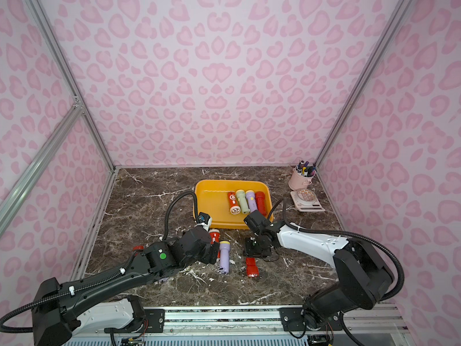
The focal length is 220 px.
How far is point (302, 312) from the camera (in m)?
0.755
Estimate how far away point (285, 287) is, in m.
0.820
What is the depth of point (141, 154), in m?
1.207
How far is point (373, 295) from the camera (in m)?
0.433
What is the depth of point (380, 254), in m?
0.847
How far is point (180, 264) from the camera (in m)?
0.541
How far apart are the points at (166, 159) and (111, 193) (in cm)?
35.0
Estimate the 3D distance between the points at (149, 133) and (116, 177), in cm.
32.1
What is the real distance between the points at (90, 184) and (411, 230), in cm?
132.3
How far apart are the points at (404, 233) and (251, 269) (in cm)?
55.2
